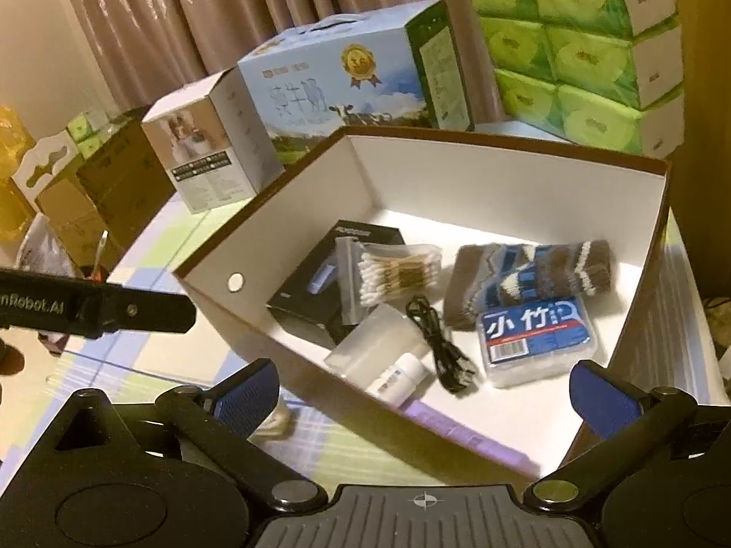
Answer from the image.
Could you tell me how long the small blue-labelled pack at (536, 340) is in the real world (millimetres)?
84 millimetres
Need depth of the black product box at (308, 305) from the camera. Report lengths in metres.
0.380 metres
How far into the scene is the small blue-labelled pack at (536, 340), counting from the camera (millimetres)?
313 millimetres
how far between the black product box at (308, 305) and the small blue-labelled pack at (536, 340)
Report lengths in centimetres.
19.6 centimetres
